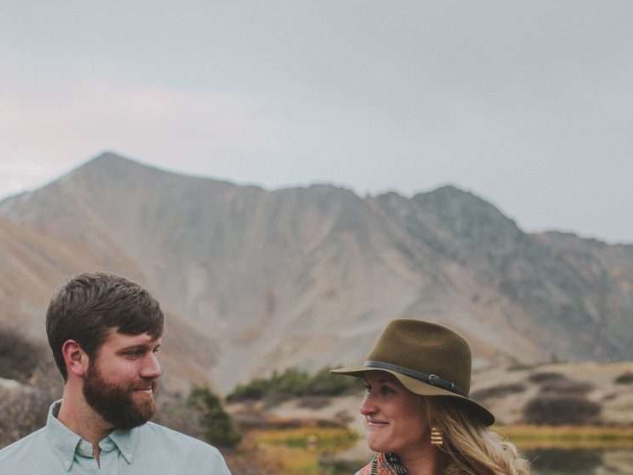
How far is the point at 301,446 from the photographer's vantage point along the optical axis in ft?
112

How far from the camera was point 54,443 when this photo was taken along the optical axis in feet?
7.88

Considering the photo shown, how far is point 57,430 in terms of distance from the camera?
2.40 metres

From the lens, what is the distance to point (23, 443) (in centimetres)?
245

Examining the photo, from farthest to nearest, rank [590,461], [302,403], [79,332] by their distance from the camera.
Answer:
[302,403] → [590,461] → [79,332]

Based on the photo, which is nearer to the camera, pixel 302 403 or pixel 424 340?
pixel 424 340

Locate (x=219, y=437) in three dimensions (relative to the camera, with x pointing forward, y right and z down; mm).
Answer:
(20208, -2300, 4697)

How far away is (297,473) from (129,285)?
21.3 meters

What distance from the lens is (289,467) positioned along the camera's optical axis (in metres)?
24.5

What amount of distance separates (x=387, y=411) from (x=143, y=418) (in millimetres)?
798

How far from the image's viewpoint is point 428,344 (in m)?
2.78

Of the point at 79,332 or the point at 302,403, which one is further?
the point at 302,403

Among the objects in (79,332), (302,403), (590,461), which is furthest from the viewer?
(302,403)

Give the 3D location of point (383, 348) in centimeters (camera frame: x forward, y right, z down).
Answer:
(280, 22, 36)

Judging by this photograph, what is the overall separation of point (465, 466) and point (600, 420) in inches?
1552

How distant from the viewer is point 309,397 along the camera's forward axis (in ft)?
171

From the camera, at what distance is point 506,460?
9.23 ft

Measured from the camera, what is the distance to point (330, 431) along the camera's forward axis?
38954 mm

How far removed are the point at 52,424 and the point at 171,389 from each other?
14.3 metres

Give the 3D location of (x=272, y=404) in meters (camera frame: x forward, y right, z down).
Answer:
(52.16, -2.73, 10.10)

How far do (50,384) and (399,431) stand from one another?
9227 mm

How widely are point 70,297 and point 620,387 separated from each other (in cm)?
4561
